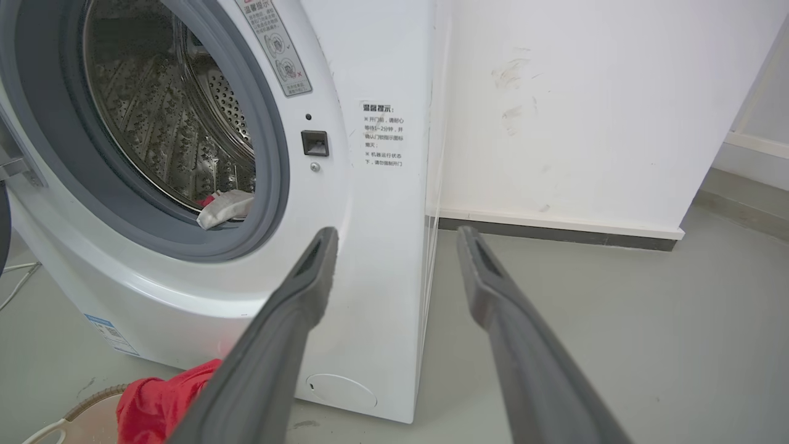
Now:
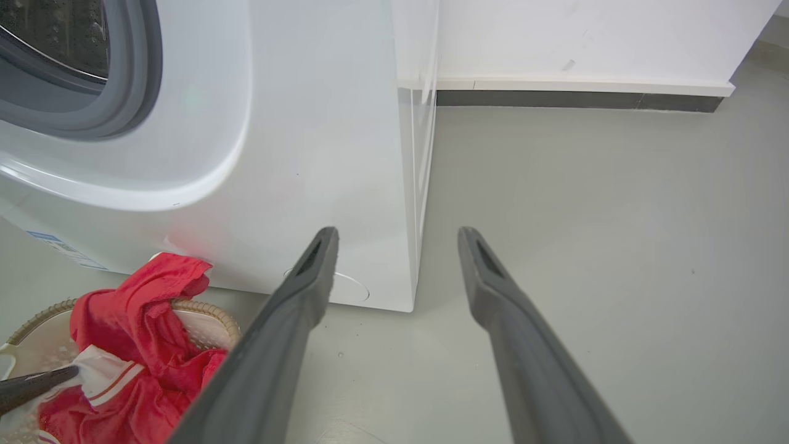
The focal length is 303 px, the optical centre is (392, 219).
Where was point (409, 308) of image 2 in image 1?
[410, 419]
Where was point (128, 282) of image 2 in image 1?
[184, 373]
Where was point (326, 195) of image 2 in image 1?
[362, 322]
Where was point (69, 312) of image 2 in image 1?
[120, 395]
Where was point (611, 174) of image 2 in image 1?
[585, 302]
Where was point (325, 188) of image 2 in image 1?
[362, 317]
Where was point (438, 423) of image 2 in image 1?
out of view
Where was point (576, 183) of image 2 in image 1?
[555, 308]
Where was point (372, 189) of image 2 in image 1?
[396, 321]
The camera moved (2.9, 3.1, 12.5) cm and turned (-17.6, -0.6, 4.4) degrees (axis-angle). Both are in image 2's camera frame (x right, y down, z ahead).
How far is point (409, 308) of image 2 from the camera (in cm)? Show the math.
Same point in image 1: (410, 419)
Lens distortion: small
With the camera's turn undone = (410, 419) rotated by (17.6, 0.6, -4.4) degrees = (421, 303)
Disparity in x = 421 - 409 = 12 px
Pixels from centre = 421 - 392 = 29 px
Depth = (focal length × move right - pixels from centre × move ahead) / disparity = (303 × 2.9 - 29 × 12.5) / 12 = (878.7 - 362.5) / 12 = 516.2 / 12 = 43.0 cm
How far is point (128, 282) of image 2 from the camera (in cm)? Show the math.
Same point in image 1: (184, 373)
Lens distortion: too large to triangulate
Depth ≈ 35.0 cm
